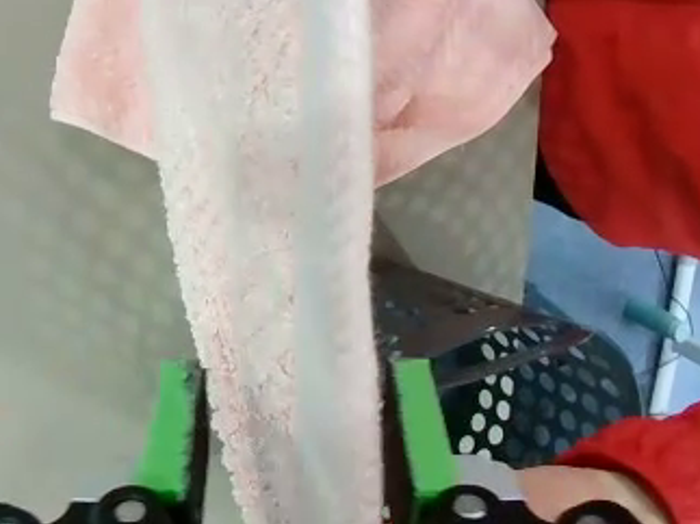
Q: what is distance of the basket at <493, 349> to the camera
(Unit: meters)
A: 0.377 m.
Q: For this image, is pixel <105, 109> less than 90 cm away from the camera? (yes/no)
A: Yes.
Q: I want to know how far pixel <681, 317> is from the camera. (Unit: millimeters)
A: 1995 mm.
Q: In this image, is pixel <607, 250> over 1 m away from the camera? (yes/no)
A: Yes.
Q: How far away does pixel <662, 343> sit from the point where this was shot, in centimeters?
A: 202.0 cm.
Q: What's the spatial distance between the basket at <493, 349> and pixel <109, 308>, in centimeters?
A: 25.9 cm.
